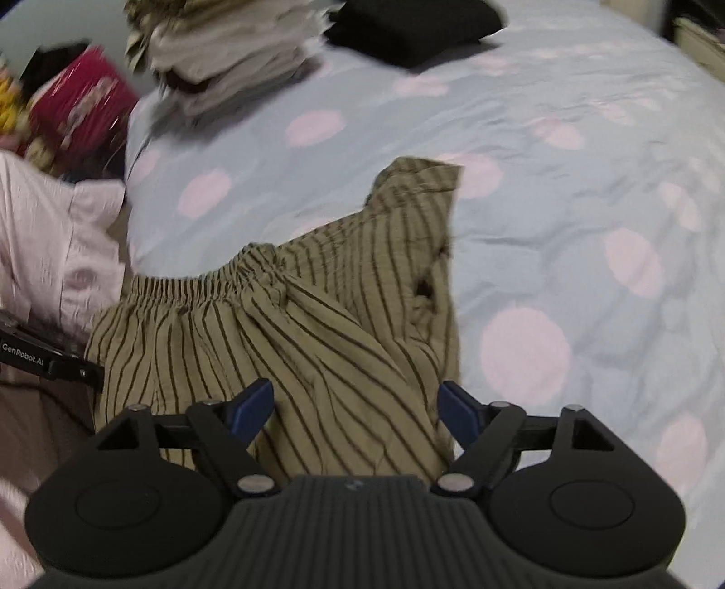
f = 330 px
(1) Guess how far pixel column 316, row 211 is from the lens. In centimeters, please. Number only.
Solution: 30.1
(2) Guess how far the black folded garment at column 413, row 22 is from the lens. In centimeters, please. Number only.
Solution: 33.4
(3) Guess how far pixel column 504, row 167 is from the lens. In centimeters, please. Number only.
Solution: 29.1
(4) Guess how far pixel column 323, row 213 is from the lens. In centimeters, please. Number only.
Solution: 29.8
(5) Guess how far pixel column 219, row 451 is from the lens. In centimeters, please. Number only.
Solution: 6.7
